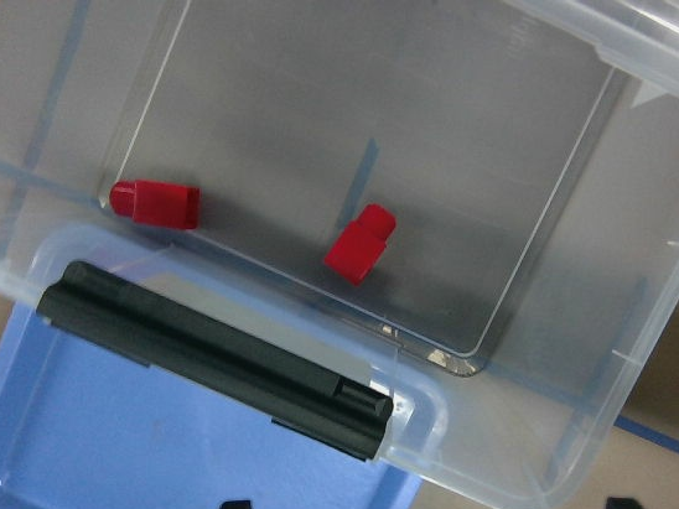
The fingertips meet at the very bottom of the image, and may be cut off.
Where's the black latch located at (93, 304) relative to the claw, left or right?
Pretty sure it's left.

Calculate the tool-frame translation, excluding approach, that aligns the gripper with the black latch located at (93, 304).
Shift 15.6 cm left and 4.3 cm up.

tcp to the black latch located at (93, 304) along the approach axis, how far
I'd say 12.5 cm.

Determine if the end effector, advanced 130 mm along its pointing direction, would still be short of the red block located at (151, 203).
Yes

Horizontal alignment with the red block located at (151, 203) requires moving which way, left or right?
I'm going with left.

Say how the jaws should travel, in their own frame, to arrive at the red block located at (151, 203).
Shift 17.9 cm left, 9.9 cm up and 25.6 cm forward.

